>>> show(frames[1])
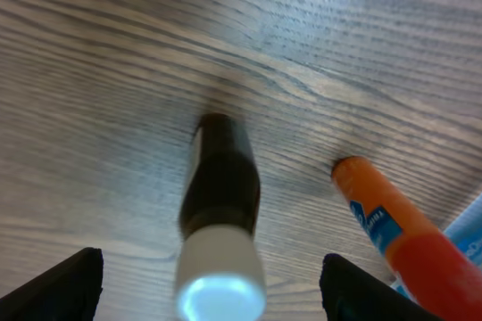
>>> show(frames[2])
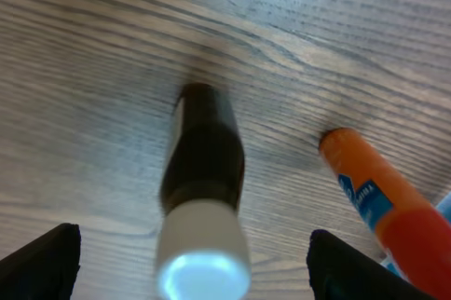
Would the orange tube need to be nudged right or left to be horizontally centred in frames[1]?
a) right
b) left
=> b)
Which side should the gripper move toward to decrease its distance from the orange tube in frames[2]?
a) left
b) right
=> b)
